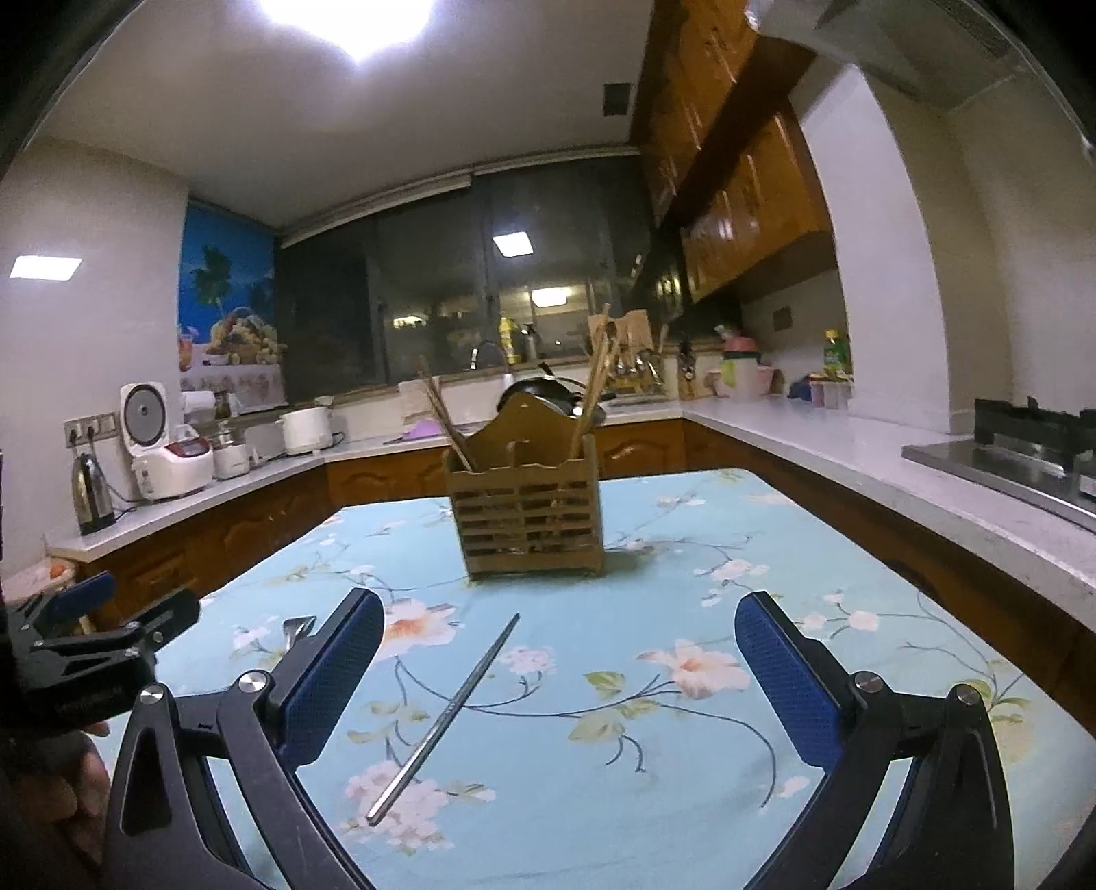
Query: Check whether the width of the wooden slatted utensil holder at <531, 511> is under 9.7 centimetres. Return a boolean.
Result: False
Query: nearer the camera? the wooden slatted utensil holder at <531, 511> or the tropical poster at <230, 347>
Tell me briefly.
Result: The wooden slatted utensil holder sits closer.
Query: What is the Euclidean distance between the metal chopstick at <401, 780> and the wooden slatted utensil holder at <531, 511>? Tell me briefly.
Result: My estimate is 27.6 centimetres.
